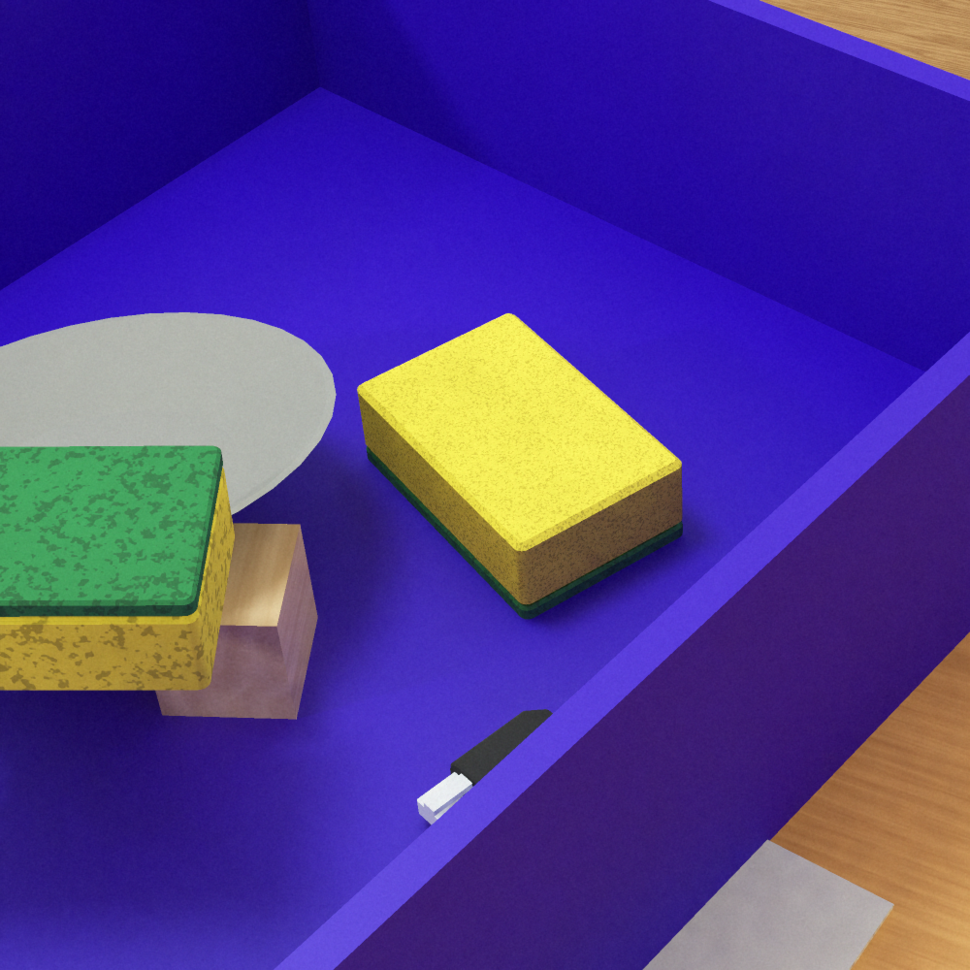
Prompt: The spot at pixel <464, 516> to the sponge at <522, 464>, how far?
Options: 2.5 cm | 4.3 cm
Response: 2.5 cm

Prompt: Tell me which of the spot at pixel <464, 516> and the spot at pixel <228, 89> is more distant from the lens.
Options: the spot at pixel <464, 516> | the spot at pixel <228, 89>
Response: the spot at pixel <228, 89>

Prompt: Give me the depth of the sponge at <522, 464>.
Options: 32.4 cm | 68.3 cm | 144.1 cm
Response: 68.3 cm

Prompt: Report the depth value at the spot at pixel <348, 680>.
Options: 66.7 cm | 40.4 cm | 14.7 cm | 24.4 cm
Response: 66.7 cm

